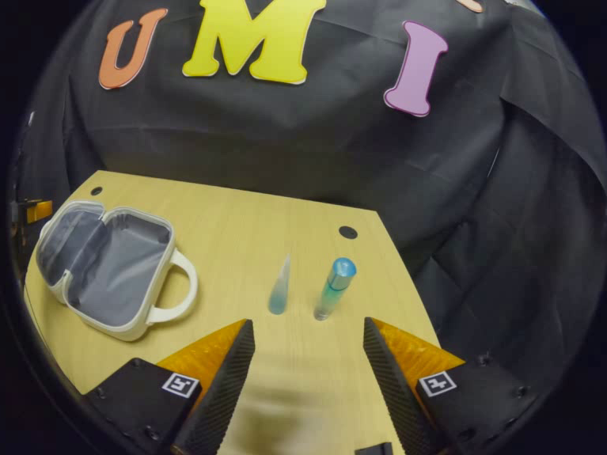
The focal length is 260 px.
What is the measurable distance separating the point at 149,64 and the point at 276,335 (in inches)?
34.73

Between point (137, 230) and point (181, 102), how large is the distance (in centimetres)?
43.1

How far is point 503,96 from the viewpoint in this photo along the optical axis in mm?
556

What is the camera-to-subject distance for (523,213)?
2.148 ft

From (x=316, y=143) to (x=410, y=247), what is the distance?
656mm

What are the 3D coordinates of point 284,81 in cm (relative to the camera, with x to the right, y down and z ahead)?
(-5.3, -43.2, 54.4)

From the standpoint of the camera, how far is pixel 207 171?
72.5cm

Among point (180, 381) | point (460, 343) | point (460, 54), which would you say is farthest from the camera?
point (460, 343)

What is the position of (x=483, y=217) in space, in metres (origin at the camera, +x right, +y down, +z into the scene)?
(0.737, -0.037, 0.824)

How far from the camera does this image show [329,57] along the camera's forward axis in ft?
1.636

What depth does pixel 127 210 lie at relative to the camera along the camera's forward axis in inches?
17.65

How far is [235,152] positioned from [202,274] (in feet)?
1.369

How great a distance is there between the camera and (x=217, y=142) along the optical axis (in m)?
0.657

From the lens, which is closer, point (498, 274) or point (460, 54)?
point (460, 54)

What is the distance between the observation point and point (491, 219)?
0.789 meters

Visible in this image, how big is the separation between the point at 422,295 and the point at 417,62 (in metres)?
1.160

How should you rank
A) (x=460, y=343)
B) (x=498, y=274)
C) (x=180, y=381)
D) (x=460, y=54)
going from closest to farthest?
(x=180, y=381)
(x=460, y=54)
(x=498, y=274)
(x=460, y=343)

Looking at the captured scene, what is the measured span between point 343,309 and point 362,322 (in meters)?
0.051

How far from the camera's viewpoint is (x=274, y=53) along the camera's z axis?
1.602 ft

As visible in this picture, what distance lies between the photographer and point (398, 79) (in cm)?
53.6

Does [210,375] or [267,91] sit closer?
[210,375]

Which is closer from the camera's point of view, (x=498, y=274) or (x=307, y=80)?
(x=307, y=80)

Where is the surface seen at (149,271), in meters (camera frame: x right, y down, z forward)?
(-0.308, 0.104, 0.422)
